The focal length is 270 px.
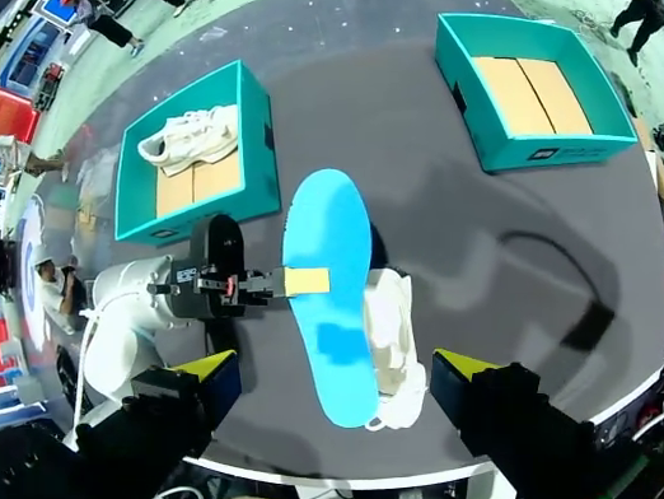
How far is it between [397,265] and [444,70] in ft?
1.390

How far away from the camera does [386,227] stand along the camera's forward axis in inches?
18.55

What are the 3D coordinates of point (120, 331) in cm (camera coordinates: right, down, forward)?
(-27.5, 10.3, 25.7)

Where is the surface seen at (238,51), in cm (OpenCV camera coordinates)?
(-27.3, -58.1, 59.7)

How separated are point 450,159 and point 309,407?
56.0 cm

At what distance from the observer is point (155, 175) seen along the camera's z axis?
1.994ft

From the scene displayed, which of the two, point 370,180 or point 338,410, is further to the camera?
point 370,180

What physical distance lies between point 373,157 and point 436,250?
0.683 ft

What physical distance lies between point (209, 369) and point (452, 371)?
9.2 cm

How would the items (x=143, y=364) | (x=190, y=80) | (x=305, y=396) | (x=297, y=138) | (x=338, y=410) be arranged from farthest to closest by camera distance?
(x=190, y=80), (x=297, y=138), (x=305, y=396), (x=143, y=364), (x=338, y=410)

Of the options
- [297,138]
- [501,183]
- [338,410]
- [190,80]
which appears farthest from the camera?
[190,80]

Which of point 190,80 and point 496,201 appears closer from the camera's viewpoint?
point 496,201

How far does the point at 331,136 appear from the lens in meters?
0.508

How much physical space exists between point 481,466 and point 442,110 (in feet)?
2.534

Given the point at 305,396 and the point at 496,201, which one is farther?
the point at 305,396

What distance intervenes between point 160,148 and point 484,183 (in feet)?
2.321

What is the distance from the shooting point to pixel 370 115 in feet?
1.616

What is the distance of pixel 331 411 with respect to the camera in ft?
0.768

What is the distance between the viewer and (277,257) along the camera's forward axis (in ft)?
1.690

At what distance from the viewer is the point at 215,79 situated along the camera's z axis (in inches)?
17.58

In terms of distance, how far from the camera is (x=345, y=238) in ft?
0.829

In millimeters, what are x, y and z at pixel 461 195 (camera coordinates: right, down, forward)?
(233, -100, 443)

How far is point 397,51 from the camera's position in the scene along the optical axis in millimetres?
488
